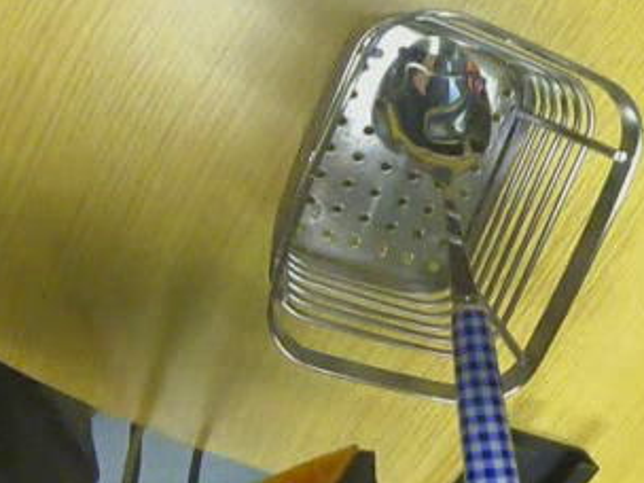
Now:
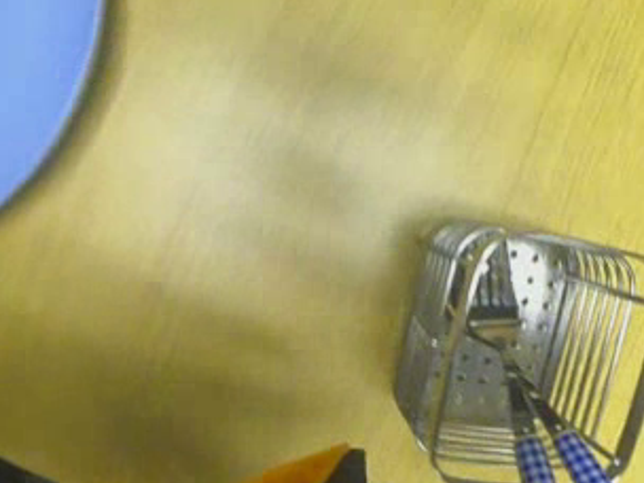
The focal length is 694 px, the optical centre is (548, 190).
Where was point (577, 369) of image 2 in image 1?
[505, 229]
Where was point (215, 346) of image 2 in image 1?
[79, 152]
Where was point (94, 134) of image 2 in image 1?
out of view
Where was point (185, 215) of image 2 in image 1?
out of view
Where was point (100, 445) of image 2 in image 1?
out of view
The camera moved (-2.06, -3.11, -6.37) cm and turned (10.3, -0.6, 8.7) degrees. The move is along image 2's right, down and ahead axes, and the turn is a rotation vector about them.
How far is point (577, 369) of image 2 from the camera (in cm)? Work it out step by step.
Match in image 1: (505, 229)
Lens distortion: too large to triangulate
Estimated depth ≈ 33.8 cm
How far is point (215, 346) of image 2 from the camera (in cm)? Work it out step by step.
Match in image 1: (79, 152)
Lens distortion: too large to triangulate
Estimated depth ≈ 28.1 cm
